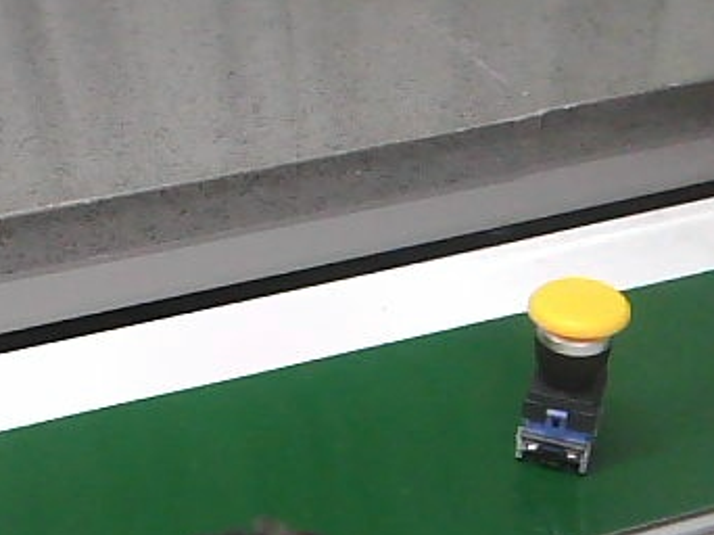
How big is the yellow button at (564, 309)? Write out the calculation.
Actual size ≈ 3.7 cm
Edges: (529, 309), (629, 309)
Size in pixels = 629 - 529 = 100 px
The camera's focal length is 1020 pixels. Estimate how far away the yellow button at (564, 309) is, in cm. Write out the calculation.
Depth = focal length * actual size / size in pixels = 1020 * 3.7 / 100 = 37.7 cm
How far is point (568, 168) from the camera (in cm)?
68.9
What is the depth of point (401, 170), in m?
0.649
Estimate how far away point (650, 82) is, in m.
0.685
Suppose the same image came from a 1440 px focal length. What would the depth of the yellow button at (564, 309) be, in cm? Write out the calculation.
Depth = focal length * actual size / size in pixels = 1440 * 3.7 / 100 = 53.3 cm
